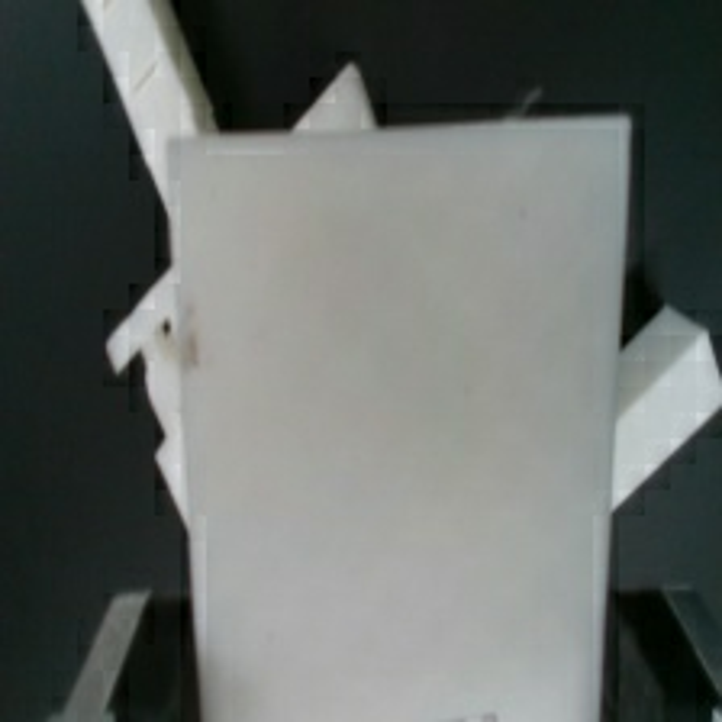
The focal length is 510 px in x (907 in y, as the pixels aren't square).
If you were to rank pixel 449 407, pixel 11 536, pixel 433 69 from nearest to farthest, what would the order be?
pixel 449 407, pixel 433 69, pixel 11 536

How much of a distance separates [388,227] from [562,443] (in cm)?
2.9

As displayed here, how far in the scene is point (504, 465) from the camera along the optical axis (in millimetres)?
71

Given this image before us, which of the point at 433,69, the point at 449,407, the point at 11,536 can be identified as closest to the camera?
the point at 449,407

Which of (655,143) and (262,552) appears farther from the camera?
(655,143)

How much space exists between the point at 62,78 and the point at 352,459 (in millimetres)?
216

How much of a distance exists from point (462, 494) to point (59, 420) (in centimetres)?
23.7

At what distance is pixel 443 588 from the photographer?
2.87 inches

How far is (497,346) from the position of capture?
0.068m

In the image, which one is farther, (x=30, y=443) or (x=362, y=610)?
(x=30, y=443)

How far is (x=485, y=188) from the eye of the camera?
0.065 metres

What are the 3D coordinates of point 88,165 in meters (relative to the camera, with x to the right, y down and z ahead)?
(-0.124, -0.048, 0.229)

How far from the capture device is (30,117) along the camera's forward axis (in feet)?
0.742

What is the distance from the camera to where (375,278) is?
67 mm

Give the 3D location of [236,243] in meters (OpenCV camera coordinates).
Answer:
(-0.017, -0.008, 0.066)

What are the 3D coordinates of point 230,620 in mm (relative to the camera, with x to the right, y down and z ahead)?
(-19, 21, 73)

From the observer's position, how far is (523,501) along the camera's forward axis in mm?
71

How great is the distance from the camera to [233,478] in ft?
0.231

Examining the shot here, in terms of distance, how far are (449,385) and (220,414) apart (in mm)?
31

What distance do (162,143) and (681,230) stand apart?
0.228 meters

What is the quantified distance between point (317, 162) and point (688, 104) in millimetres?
227

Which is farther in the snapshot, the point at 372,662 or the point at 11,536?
the point at 11,536

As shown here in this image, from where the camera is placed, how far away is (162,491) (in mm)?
251
